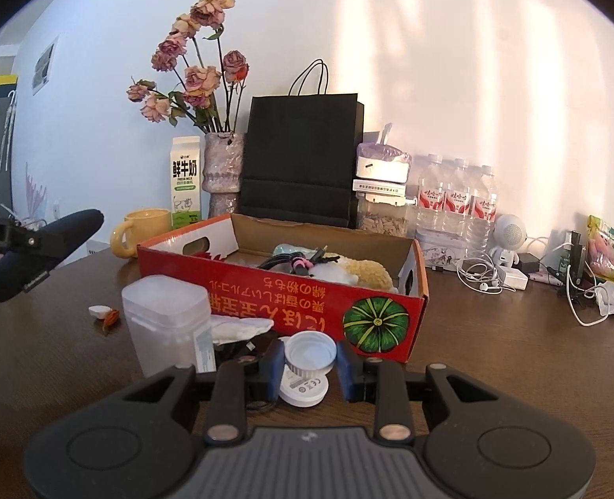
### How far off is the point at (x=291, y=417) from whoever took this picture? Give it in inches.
Maybe 7.5 in.

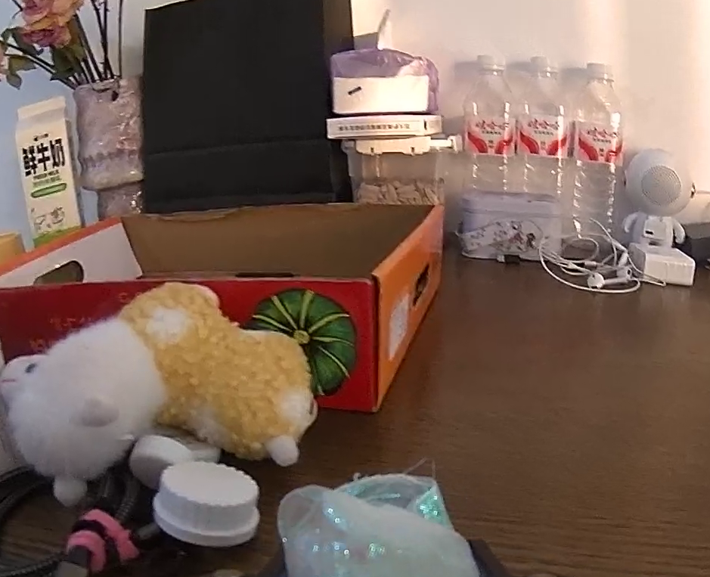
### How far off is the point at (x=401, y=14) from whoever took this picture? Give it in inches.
Maybe 26.3 in.

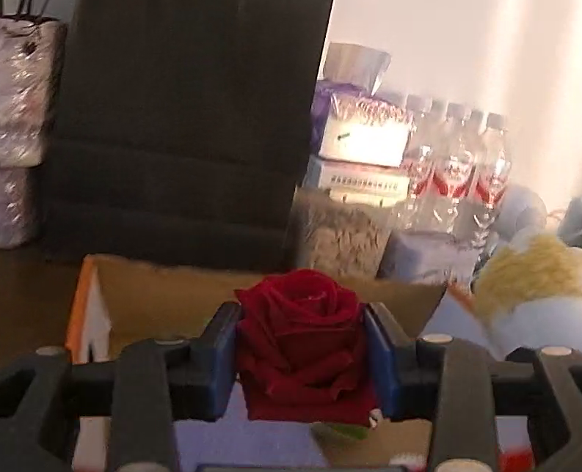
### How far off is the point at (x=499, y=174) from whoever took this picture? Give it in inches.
Maybe 28.6 in.

